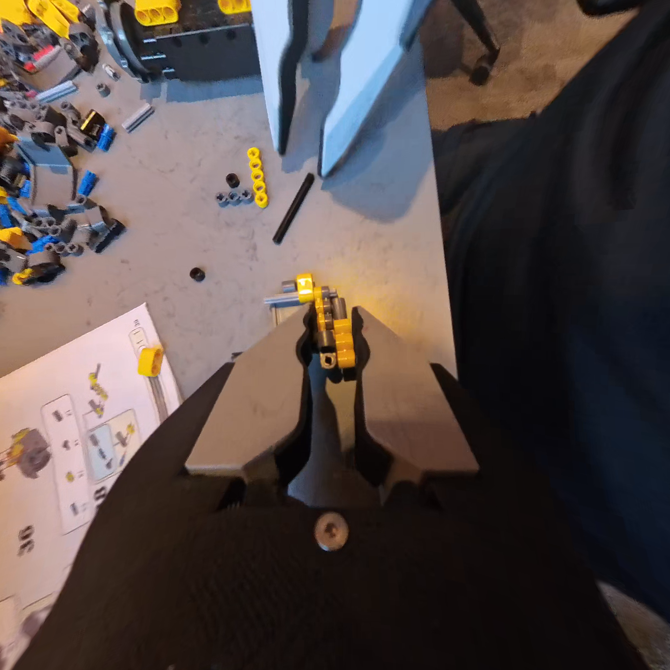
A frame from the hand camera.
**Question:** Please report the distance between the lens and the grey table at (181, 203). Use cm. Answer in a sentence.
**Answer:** Relative to the camera, the grey table at (181, 203) sits at a depth of 17.8 centimetres.

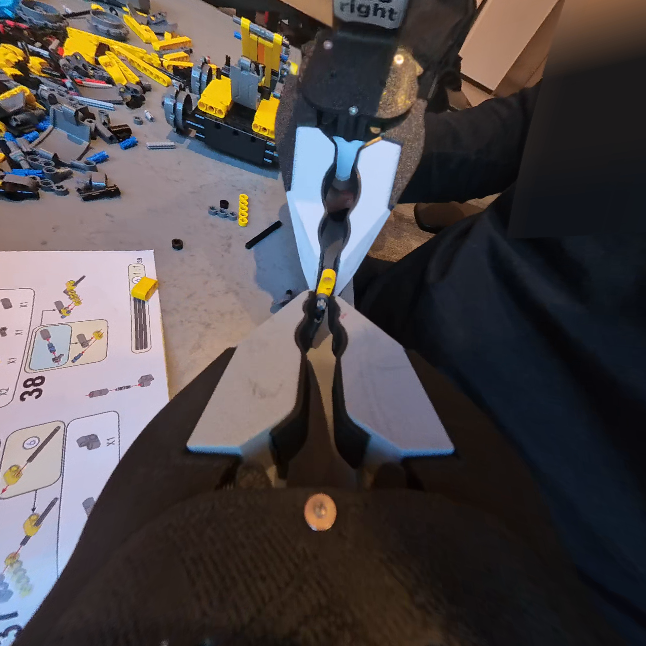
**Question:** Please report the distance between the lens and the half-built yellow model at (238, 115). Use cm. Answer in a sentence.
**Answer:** Relative to the camera, the half-built yellow model at (238, 115) sits at a depth of 26.6 centimetres.

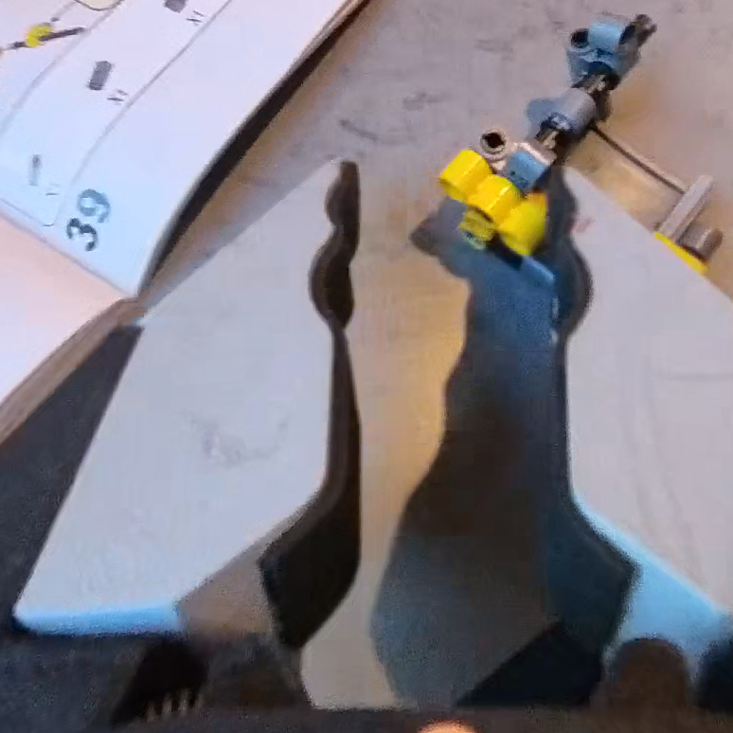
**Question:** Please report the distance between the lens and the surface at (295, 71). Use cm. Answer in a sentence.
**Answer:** Relative to the camera, the surface at (295, 71) sits at a depth of 17.4 centimetres.

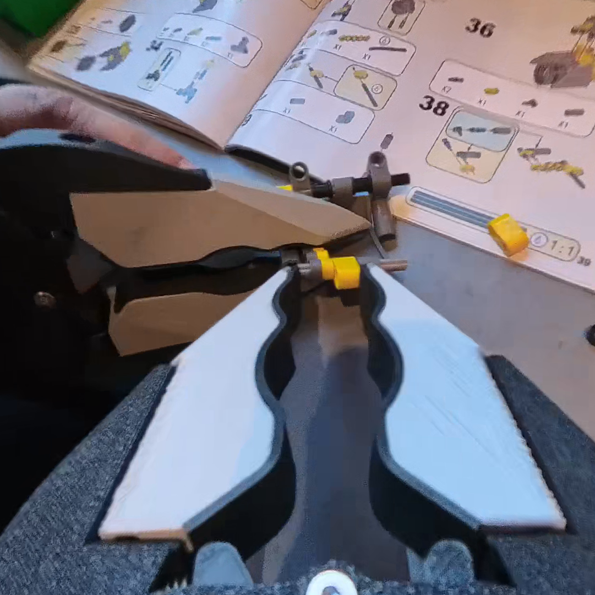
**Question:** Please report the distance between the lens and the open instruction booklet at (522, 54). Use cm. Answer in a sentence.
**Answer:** Relative to the camera, the open instruction booklet at (522, 54) sits at a depth of 19.1 centimetres.

